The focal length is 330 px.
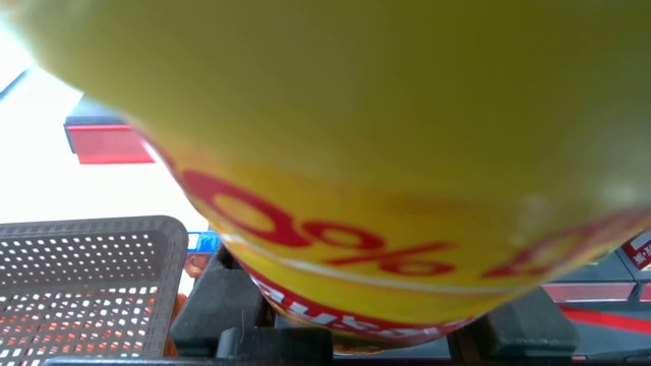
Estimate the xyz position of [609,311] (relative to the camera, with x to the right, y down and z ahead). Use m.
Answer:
(0.486, 0.216, 0.571)

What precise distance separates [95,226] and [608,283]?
70.0cm

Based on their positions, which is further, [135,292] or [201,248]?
[201,248]

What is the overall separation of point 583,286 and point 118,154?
2.200 feet

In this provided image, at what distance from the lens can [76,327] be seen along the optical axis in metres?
0.306

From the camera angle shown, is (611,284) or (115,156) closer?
(115,156)

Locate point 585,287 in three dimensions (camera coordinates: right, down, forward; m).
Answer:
(0.413, 0.162, 0.530)

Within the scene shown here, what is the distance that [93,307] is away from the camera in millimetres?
316

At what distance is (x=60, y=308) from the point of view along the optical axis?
0.315 meters

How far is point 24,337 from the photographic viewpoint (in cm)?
29.8

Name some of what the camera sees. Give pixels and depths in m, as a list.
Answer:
- grey basket (82, 275): 0.322 m

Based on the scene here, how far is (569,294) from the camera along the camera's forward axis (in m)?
0.543

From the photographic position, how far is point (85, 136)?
322mm

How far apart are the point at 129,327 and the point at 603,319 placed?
729 millimetres

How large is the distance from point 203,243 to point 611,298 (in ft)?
2.236

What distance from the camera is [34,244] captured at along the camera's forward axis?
11.65 inches

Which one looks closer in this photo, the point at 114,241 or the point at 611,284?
the point at 114,241

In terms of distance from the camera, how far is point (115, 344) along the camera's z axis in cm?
29.9
